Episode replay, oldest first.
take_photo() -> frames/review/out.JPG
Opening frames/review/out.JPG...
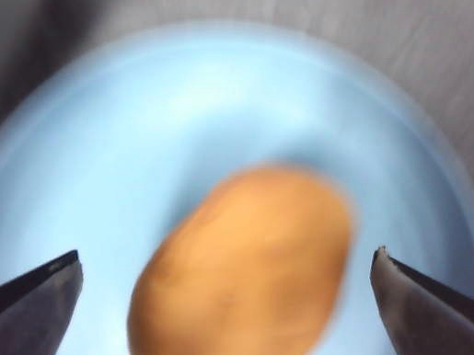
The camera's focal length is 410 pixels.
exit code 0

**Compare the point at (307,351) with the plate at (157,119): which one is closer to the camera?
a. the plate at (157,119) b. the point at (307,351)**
b

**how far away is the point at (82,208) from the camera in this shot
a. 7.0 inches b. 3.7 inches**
a

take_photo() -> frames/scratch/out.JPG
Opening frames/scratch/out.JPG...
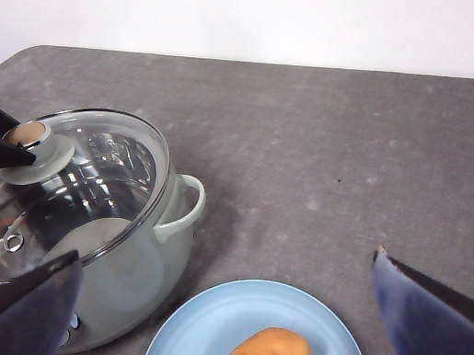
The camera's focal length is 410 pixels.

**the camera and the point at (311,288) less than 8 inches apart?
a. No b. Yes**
a

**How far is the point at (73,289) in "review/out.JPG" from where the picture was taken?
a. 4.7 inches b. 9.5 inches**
a

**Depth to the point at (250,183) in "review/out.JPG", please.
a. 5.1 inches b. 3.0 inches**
a

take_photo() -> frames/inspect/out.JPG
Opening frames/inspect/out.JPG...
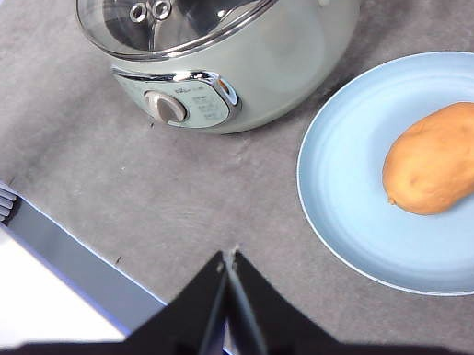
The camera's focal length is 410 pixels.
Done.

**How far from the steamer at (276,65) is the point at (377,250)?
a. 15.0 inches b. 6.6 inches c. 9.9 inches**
b

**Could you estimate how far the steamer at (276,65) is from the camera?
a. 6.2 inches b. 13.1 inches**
b

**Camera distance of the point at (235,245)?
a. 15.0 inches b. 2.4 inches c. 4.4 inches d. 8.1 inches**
a

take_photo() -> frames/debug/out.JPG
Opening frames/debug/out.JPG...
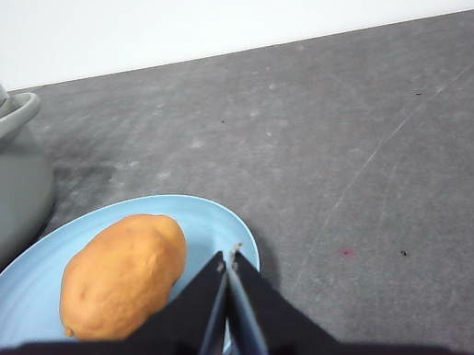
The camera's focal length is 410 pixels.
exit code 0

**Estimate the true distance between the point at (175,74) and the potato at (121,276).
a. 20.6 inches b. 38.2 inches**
a

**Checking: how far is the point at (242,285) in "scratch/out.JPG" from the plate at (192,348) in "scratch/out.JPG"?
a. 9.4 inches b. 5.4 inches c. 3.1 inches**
c

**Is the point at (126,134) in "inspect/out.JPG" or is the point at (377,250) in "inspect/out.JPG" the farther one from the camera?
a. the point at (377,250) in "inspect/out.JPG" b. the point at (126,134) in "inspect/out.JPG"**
b

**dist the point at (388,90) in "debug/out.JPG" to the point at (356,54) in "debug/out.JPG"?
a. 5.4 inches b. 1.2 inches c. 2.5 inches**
a

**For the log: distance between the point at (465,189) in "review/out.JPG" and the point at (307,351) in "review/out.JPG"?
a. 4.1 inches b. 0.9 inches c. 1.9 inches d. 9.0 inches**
a

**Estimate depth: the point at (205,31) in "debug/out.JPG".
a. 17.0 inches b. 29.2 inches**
b

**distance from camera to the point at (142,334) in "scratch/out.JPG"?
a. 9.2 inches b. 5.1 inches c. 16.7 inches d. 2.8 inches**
c

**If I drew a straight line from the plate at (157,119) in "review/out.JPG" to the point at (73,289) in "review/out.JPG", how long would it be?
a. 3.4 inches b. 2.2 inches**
a

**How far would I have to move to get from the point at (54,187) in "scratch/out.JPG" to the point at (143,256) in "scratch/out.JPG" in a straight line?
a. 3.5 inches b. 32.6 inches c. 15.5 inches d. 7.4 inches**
d

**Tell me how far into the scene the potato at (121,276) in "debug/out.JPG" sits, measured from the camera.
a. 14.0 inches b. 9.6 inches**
b

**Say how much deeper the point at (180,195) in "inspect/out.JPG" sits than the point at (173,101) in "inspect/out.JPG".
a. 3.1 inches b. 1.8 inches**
a

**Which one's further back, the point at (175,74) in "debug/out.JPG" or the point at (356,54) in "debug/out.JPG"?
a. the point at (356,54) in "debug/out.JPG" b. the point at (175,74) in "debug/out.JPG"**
b

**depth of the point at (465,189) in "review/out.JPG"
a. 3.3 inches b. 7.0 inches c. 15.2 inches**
b

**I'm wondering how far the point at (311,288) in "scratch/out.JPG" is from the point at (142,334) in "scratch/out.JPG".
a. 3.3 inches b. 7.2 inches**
b

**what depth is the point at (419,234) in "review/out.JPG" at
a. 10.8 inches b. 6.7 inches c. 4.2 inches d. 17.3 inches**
b

